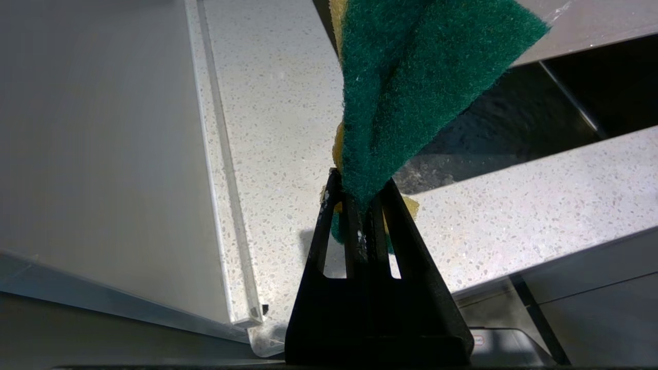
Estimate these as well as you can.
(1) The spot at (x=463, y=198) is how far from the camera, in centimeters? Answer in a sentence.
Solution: The spot at (x=463, y=198) has a depth from the camera of 33.2 cm.
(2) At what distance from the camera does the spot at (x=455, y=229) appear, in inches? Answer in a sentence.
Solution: From where the picture was taken, the spot at (x=455, y=229) is about 12.5 in away.
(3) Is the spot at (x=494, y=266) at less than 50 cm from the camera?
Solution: yes
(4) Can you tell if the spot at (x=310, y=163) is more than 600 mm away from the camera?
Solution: no
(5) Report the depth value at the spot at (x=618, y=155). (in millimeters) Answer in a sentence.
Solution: The estimated depth of the spot at (x=618, y=155) from the camera is 342 mm.
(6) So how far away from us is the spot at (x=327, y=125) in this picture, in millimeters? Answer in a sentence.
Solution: Seen from the camera, the spot at (x=327, y=125) lies at a depth of 382 mm.
